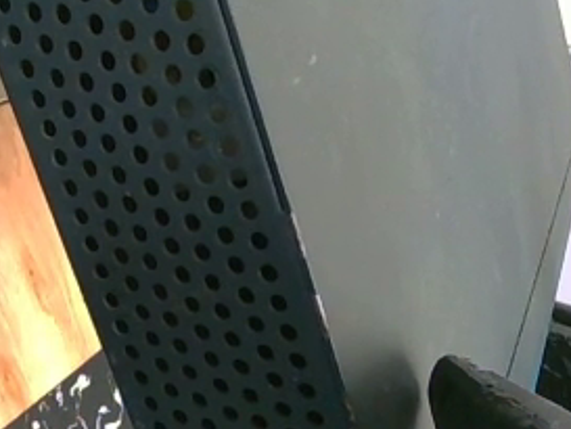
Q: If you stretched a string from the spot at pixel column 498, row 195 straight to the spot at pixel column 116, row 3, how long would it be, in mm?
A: Best guess: 165 millimeters.
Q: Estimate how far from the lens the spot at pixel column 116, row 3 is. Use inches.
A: Maybe 4.6 inches.
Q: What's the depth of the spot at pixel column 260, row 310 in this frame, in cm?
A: Maybe 12.6 centimeters.
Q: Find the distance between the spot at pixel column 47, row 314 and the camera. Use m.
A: Close to 0.503 meters.
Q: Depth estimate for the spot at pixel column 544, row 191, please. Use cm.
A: Maybe 33.8 centimeters.
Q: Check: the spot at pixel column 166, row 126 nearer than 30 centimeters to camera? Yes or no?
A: yes
